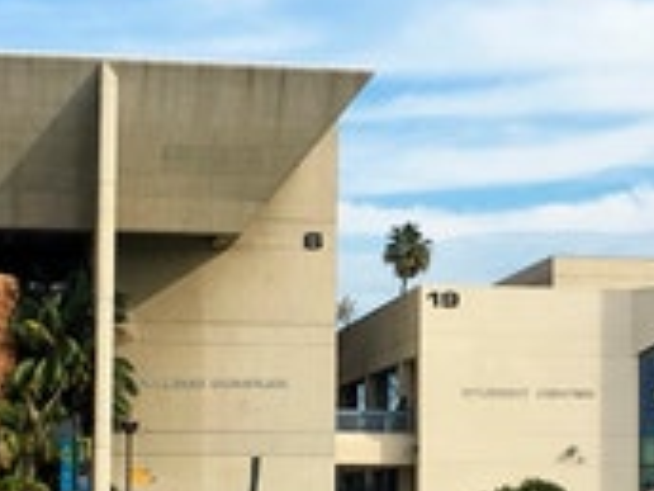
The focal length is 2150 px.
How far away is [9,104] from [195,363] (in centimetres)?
1195

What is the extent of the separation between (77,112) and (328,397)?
14.0 meters

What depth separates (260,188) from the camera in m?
72.2

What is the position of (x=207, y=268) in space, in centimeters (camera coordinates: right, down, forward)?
(-422, 79, 7666)

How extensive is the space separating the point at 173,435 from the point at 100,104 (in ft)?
42.4

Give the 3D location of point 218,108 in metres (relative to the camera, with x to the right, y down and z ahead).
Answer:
(-3.57, -4.53, 71.21)

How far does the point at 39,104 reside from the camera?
232 feet

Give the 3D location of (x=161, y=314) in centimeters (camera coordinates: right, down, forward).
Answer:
(-580, 239, 7646)

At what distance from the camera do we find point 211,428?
3011 inches

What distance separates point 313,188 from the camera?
7729cm

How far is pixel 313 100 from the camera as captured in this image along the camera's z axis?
71.2 meters

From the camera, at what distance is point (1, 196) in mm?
71467

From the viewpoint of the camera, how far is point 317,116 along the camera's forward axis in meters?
71.4

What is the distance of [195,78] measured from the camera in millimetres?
70699

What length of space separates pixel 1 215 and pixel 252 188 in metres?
8.29

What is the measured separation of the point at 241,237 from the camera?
76.8 m

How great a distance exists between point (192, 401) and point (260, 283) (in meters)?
4.78
